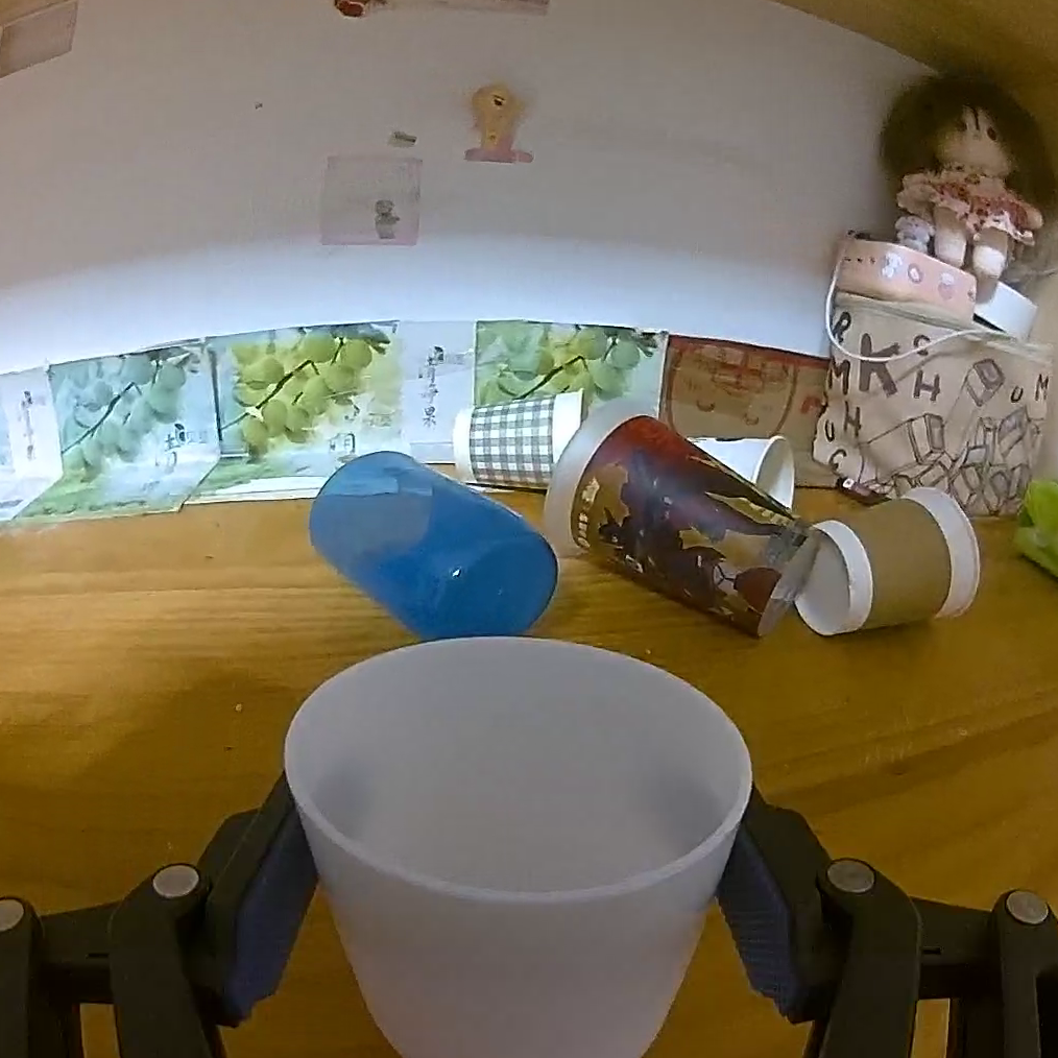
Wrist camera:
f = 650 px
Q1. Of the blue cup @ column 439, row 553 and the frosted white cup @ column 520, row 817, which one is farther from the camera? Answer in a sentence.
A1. Of the frosted white cup @ column 520, row 817 and the blue cup @ column 439, row 553, the more distant from the viewpoint is the blue cup.

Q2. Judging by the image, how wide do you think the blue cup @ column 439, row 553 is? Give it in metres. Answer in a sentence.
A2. To fit around the blue cup @ column 439, row 553, the fingers should spread 0.06 metres.

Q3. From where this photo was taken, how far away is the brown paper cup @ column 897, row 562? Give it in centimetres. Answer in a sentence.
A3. The distance from the camera to the brown paper cup @ column 897, row 562 is 26 centimetres.

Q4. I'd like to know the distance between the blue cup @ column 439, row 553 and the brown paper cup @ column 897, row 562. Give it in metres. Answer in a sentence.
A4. The vector from the blue cup @ column 439, row 553 to the brown paper cup @ column 897, row 562 has a length of 0.21 metres.

